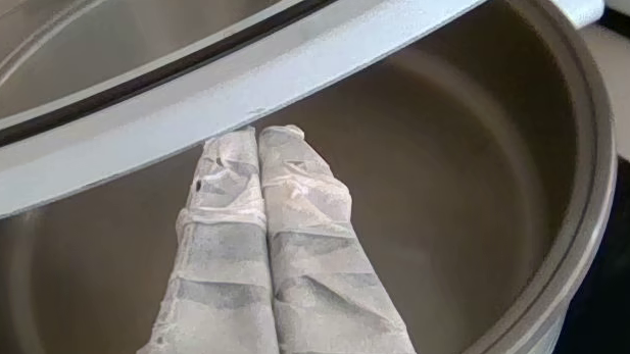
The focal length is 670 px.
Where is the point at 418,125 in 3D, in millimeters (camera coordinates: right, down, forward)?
(59, -30, 412)

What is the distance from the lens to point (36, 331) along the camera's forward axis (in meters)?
0.34

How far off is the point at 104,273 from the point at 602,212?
0.873 ft

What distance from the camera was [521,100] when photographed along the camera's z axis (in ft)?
1.17

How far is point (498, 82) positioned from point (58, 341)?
10.84 inches

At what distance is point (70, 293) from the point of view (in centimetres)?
37.0

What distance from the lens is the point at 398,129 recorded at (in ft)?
1.37

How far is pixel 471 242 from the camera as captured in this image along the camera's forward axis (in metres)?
0.37

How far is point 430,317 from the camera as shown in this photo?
34.7 cm

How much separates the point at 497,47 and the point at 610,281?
13.3 cm

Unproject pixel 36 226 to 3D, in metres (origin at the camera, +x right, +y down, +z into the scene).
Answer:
(-0.167, 0.030, 0.376)

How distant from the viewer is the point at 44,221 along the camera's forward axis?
0.38 meters

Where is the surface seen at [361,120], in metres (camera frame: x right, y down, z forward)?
(0.027, -0.035, 0.431)

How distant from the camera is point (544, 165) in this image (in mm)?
337

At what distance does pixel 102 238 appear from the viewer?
1.296 ft
